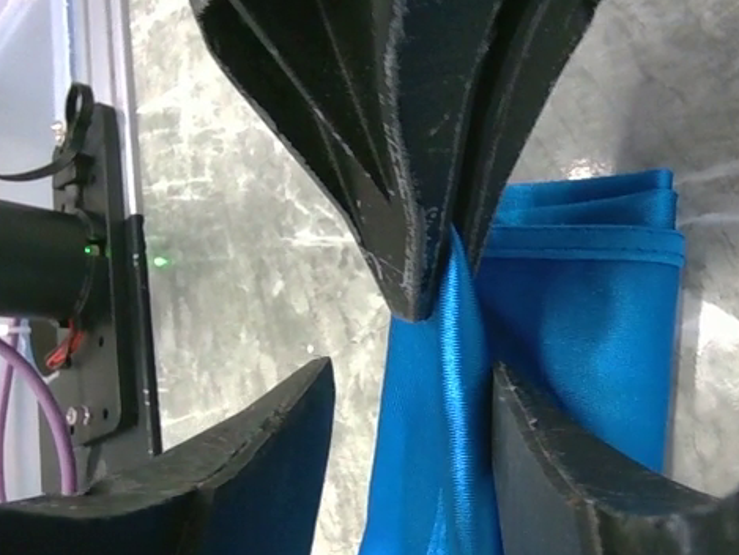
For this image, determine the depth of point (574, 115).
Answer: 0.184 meters
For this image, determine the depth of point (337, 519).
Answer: 0.228 meters
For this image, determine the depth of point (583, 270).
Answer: 0.154 meters
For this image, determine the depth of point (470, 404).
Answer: 0.134 meters
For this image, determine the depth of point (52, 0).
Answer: 0.487 meters
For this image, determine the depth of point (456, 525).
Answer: 0.136 meters
